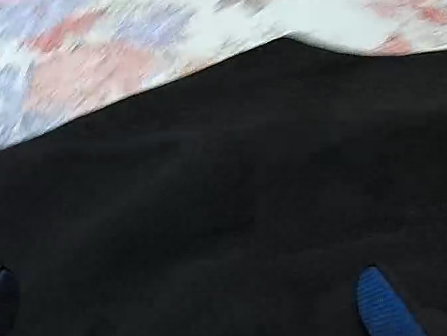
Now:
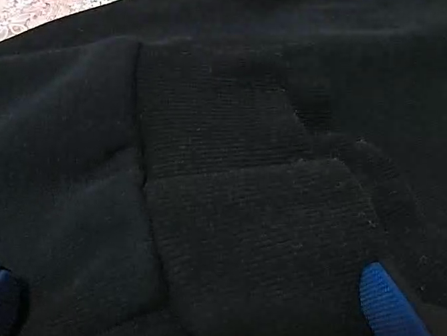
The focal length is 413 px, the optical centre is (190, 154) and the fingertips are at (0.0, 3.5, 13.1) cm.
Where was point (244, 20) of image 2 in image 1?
[310, 95]
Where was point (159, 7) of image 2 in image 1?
[231, 80]
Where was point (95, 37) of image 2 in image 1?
[181, 115]
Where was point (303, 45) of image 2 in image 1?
[364, 124]
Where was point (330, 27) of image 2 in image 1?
[384, 100]
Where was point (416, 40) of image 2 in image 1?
out of view
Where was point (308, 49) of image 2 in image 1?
[369, 128]
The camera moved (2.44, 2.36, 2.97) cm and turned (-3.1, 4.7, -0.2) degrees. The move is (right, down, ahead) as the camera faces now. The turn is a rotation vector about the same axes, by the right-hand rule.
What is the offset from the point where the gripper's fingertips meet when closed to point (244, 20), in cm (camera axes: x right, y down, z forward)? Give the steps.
In image 1: (310, 95)
Lens distortion: small
Corrected for the turn = (310, 95) rotated by (3.1, -4.7, 0.2) degrees = (275, 74)
Disparity in y = 74 − 20 = 54 px
Pixels from centre = 74 − 154 = -80 px
Depth = (focal length × move down − pixels from centre × move ahead) / disparity = (413 × 2.36 − (-80) × 2.97) / 54 = (974.68 − (-237.6)) / 54 = 1212.28 / 54 = 22.4 cm
Right of the camera ≈ 3.1 cm
Down from the camera ≈ -7.6 cm
From the fingertips = (right, down, depth) − fingertips = (3.1, -7.6, 22.4) − (0.0, 3.5, 13.1) = (3.1, -11.1, 9.3) cm
Between the fingers? no
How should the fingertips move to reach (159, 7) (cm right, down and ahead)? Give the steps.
In image 1: (231, 80)
Lens distortion: too large to triangulate
Depth ≈ 22.1 cm
Right of the camera ≈ -1.8 cm
Down from the camera ≈ -8.3 cm
From the fingertips = (right, down, depth) − fingertips = (-1.8, -8.3, 22.1) − (0.0, 3.5, 13.1) = (-1.8, -11.8, 9.0) cm
Between the fingers? no
